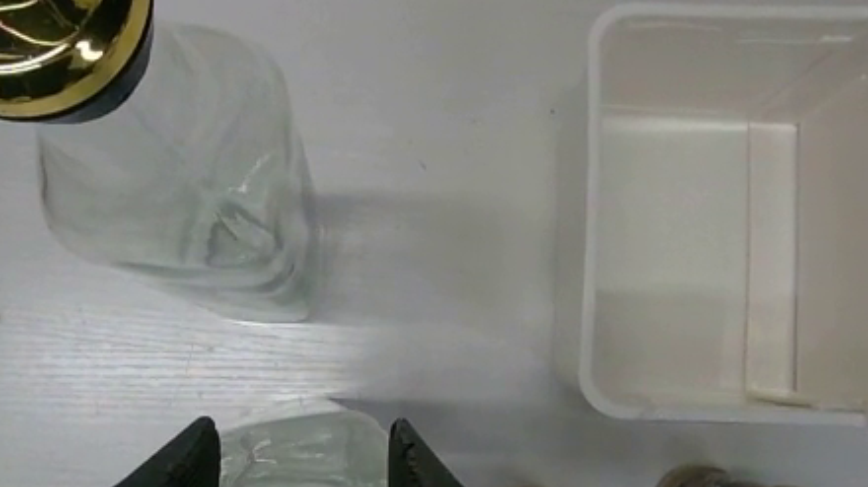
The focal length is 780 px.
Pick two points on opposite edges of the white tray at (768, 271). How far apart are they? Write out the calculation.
Actual span ≈ 14.1 cm
Opposite edges: (761, 8), (761, 420)
Span in pixels = 420 − 8 = 412 px
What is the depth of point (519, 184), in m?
0.355
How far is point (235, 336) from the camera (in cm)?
35.7
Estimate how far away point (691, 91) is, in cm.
32.0
